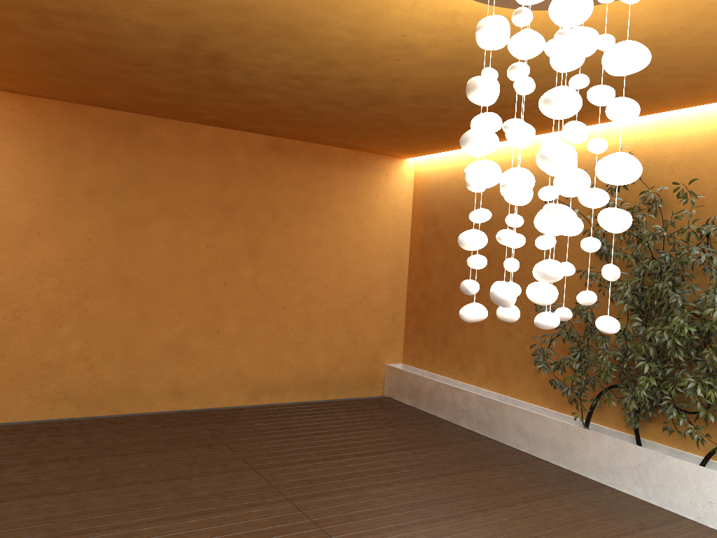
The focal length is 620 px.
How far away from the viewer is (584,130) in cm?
258

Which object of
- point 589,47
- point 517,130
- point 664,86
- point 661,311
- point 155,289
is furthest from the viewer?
point 155,289

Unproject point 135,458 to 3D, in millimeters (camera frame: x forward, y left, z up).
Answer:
(4933, 1772, -1505)

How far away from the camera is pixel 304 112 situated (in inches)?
222

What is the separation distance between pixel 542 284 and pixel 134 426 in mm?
4573

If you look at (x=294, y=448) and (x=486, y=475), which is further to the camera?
(x=294, y=448)

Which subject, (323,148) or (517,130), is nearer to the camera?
(517,130)

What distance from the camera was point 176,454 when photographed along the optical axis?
509 cm

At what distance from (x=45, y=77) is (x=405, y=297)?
15.4ft

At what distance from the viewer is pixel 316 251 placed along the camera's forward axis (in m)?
7.25

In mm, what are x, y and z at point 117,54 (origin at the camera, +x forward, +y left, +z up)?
(4269, 1654, 1471)

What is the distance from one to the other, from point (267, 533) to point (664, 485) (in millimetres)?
2928

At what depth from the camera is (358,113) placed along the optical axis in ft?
18.2

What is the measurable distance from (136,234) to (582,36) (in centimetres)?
486

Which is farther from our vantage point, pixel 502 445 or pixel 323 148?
pixel 323 148

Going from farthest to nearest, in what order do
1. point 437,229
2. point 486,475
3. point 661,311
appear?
point 437,229, point 486,475, point 661,311

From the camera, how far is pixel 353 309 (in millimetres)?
7545

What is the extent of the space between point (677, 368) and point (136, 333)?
4881 mm

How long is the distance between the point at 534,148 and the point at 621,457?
2.98 metres

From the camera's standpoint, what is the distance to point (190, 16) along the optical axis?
3474 mm

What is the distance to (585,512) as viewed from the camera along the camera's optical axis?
14.5 feet

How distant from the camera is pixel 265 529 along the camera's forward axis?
12.5 feet

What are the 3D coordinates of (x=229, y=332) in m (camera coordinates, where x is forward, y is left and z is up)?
(6.75, 1.40, -0.69)
